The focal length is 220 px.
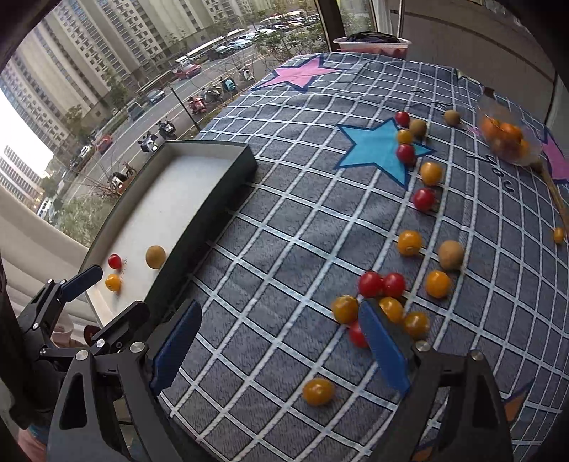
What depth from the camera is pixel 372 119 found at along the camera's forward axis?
252 mm

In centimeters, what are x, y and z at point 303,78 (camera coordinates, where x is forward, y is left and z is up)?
(37.3, -5.5, 35.5)

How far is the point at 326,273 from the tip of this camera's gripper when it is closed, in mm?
68

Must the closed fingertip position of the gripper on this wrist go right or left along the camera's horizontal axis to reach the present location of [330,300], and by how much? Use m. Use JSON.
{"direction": "right", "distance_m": 0.041}

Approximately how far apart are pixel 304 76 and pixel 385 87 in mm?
183

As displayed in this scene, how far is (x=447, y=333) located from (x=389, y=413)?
0.254ft

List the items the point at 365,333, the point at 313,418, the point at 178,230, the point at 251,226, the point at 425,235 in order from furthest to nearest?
1. the point at 178,230
2. the point at 251,226
3. the point at 425,235
4. the point at 313,418
5. the point at 365,333

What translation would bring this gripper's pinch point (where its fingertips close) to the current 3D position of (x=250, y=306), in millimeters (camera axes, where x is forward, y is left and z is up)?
(59, 26, -20)

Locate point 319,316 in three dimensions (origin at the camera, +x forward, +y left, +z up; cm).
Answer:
(16.8, -3.3, -5.9)

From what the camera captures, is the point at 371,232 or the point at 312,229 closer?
the point at 371,232

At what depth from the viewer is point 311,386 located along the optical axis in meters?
0.133

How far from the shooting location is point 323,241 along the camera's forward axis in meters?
0.195

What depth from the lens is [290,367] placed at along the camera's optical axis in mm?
156

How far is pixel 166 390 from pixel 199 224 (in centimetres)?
18.5

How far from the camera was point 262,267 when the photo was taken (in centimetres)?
20.2

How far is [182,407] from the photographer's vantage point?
0.512 ft

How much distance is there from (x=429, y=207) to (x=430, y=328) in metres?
0.108

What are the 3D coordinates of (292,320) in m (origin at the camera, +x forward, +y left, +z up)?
(0.173, -0.011, -0.064)

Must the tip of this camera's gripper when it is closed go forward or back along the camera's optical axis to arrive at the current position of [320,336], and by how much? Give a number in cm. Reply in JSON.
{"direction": "forward", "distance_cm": 3.1}

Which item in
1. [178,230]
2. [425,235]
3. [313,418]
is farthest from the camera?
[178,230]

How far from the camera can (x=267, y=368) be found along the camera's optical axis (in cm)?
16.0

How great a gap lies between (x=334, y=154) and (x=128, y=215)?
0.343 m

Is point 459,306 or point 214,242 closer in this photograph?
point 459,306

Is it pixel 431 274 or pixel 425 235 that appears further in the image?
pixel 425 235

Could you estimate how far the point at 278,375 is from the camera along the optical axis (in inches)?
6.10

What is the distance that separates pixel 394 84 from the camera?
0.287 metres

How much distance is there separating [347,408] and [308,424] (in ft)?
0.112
